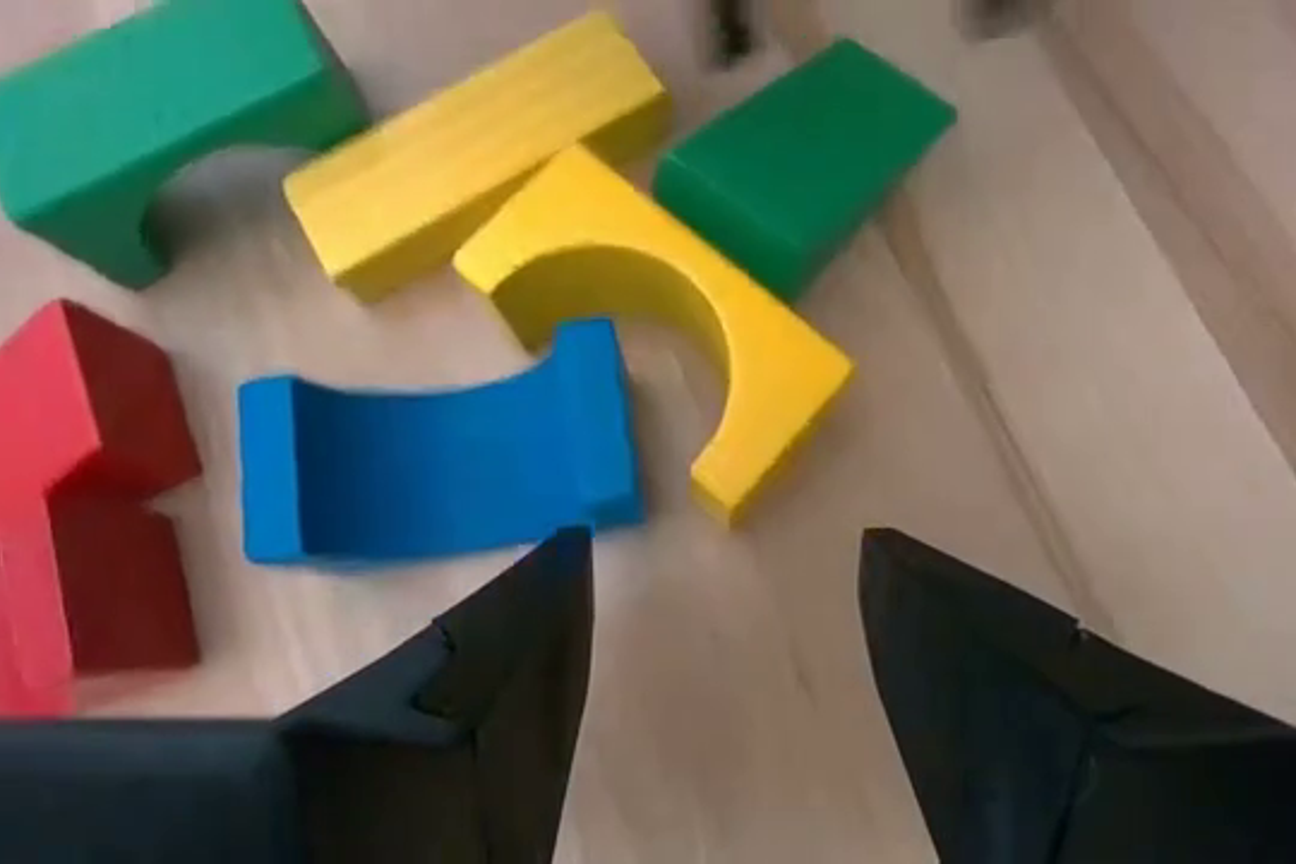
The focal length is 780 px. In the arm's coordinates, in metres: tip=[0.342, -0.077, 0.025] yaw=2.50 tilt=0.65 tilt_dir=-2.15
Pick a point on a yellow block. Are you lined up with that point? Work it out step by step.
Yellow block: pixel (399, 193)
Going straight down, the gripper lands at: (725, 595)
Offset right in the image ≈ -0.059 m
Offset up in the image ≈ 0.072 m
Image right, in the arm's axes = (cos(yaw), sin(yaw)) = (cos(2.50), sin(2.50)) = (-0.801, 0.598)
Image up, in the arm's axes = (-sin(yaw), cos(yaw)) = (-0.598, -0.801)
Move = offset right × image right + offset up × image up = -0.059 × (-0.801, 0.598) + 0.072 × (-0.598, -0.801) = (0.004, -0.093) m
New position = tip + move = (0.342, -0.077) + (0.004, -0.093) = (0.346, -0.170) m
Length of the move = √(0.004² + (-0.093)²) = 0.093 m
Lined up (within 0.02 m)? 0.093 ≥ 0.02, so no
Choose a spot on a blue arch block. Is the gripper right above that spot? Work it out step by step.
Blue arch block: pixel (390, 476)
Going straight down, the gripper lands at: (725, 595)
Offset right in the image ≈ -0.056 m
Offset up in the image ≈ 0.018 m
Image right, in the arm's axes = (cos(yaw), sin(yaw)) = (cos(2.50), sin(2.50)) = (-0.801, 0.598)
Image up, in the arm's axes = (-sin(yaw), cos(yaw)) = (-0.598, -0.801)
Move = offset right × image right + offset up × image up = -0.056 × (-0.801, 0.598) + 0.018 × (-0.598, -0.801) = (0.034, -0.048) m
New position = tip + move = (0.342, -0.077) + (0.034, -0.048) = (0.376, -0.125) m
Length of the move = √(0.034² + (-0.048)²) = 0.059 m
Lined up (within 0.02 m)? 0.059 ≥ 0.02, so no
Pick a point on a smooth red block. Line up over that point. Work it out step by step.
Smooth red block: pixel (63, 421)
Going straight down, the gripper lands at: (725, 595)
Offset right in the image ≈ -0.109 m
Offset up in the image ≈ 0.026 m
Image right, in the arm's axes = (cos(yaw), sin(yaw)) = (cos(2.50), sin(2.50)) = (-0.801, 0.598)
Image up, in the arm's axes = (-sin(yaw), cos(yaw)) = (-0.598, -0.801)
Move = offset right × image right + offset up × image up = -0.109 × (-0.801, 0.598) + 0.026 × (-0.598, -0.801) = (0.072, -0.086) m
New position = tip + move = (0.342, -0.077) + (0.072, -0.086) = (0.414, -0.163) m
Length of the move = √(0.072² + (-0.086)²) = 0.112 m
Already lined up (within 0.02 m)? 0.112 ≥ 0.02, so no
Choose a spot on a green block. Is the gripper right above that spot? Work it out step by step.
Green block: pixel (207, 75)
Going straight down, the gripper lands at: (725, 595)
Offset right in the image ≈ -0.090 m
Offset up in the image ≈ 0.087 m
Image right, in the arm's axes = (cos(yaw), sin(yaw)) = (cos(2.50), sin(2.50)) = (-0.801, 0.598)
Image up, in the arm's axes = (-sin(yaw), cos(yaw)) = (-0.598, -0.801)
Move = offset right × image right + offset up × image up = -0.090 × (-0.801, 0.598) + 0.087 × (-0.598, -0.801) = (0.020, -0.124) m
New position = tip + move = (0.342, -0.077) + (0.020, -0.124) = (0.362, -0.201) m
Length of the move = √(0.020² + (-0.124)²) = 0.126 m
Lined up (within 0.02 m)? 0.126 ≥ 0.02, so no
